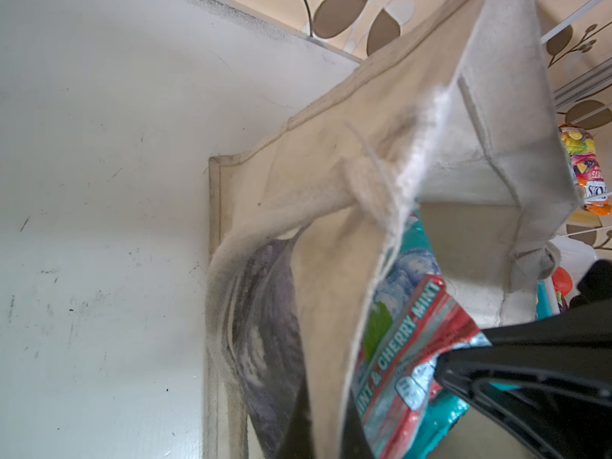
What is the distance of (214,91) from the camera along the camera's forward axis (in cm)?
36.4

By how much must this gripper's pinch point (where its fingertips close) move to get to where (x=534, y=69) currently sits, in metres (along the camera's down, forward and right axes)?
(-0.115, 0.007, 0.091)

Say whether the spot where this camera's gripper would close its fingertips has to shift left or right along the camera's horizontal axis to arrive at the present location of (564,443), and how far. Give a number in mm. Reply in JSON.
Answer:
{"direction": "right", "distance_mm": 103}

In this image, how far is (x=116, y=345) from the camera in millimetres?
255

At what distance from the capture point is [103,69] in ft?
1.03

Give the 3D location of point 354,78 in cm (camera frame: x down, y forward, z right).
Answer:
(-6.9, 12.3, 2.4)

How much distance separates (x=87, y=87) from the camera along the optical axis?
0.30m

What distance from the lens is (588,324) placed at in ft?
0.31

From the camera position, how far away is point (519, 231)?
190 mm

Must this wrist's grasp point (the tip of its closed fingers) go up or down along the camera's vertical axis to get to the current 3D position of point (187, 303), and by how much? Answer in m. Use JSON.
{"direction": "down", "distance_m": 0.024}

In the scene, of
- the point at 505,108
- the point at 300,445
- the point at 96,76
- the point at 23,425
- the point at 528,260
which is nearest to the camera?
the point at 300,445

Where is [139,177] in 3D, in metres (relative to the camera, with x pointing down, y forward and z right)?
(-0.054, 0.300, -0.182)

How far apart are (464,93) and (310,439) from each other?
5.69 inches

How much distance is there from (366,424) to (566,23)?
726mm

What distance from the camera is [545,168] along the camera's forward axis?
13.5cm

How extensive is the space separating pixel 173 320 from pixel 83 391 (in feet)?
0.27

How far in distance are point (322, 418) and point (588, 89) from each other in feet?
3.15

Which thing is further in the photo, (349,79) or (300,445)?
(349,79)

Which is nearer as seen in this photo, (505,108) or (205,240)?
(505,108)

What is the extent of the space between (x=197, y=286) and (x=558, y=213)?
0.33 meters

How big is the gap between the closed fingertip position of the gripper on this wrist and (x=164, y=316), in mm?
237

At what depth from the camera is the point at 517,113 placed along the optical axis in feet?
0.38

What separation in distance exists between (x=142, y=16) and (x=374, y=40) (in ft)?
1.27

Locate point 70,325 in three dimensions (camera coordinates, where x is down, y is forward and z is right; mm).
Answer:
(80, 247, -208)

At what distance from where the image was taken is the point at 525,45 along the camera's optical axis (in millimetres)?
96

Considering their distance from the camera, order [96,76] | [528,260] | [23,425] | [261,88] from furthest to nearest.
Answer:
[261,88], [96,76], [23,425], [528,260]

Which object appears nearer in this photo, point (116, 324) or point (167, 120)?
point (116, 324)
